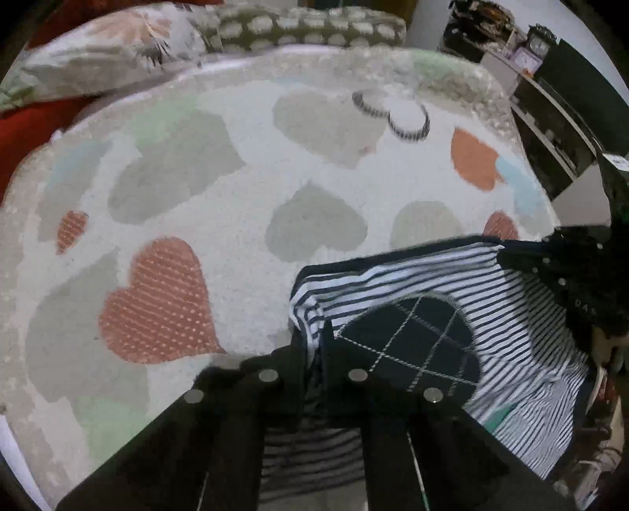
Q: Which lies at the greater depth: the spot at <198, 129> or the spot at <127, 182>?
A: spot at <198, 129>
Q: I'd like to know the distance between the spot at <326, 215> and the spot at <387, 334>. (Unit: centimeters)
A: 9.0
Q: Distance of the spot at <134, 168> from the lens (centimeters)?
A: 16.1
